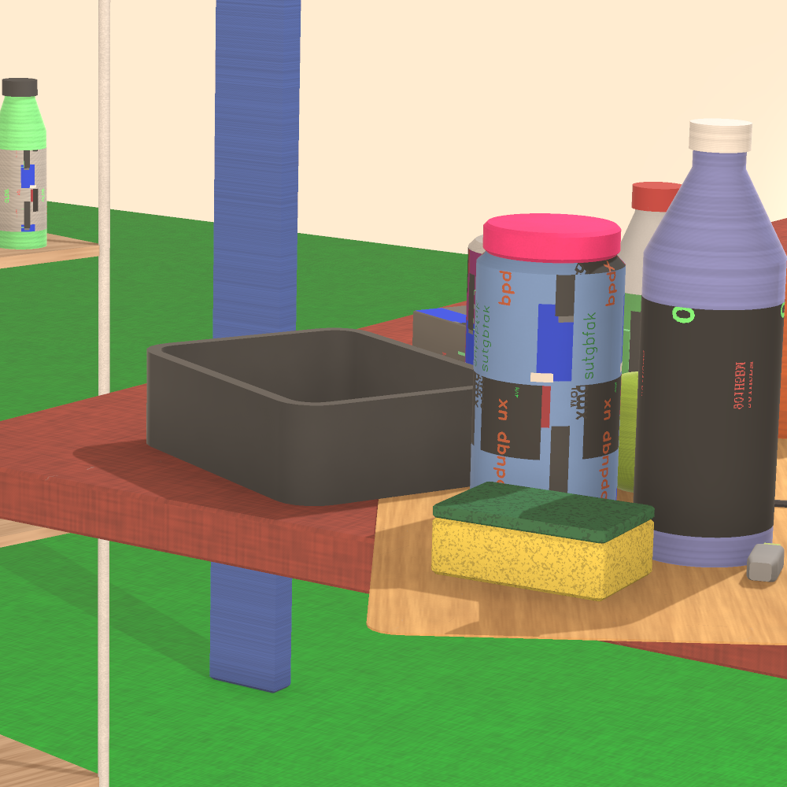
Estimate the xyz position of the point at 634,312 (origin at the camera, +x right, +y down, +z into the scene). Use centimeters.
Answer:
(13.7, -4.6, 165.1)

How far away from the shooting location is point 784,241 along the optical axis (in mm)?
2424

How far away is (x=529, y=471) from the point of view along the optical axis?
145.8 centimetres

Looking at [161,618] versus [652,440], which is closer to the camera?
[652,440]

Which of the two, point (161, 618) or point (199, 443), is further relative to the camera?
point (161, 618)

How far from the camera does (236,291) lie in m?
3.590

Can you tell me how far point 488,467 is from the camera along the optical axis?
1471 millimetres

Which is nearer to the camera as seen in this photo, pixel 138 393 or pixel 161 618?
pixel 138 393

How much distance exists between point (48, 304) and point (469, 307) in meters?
4.647

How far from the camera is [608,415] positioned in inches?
57.75

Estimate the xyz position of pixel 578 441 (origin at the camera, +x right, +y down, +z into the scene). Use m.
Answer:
(0.093, 0.024, 1.457)

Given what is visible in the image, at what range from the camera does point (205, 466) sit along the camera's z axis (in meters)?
1.585

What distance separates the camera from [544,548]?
1358mm

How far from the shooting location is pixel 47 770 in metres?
2.627

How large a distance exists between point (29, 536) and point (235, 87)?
1.150 m

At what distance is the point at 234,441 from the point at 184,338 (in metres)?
4.389

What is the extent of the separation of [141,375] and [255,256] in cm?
202.4
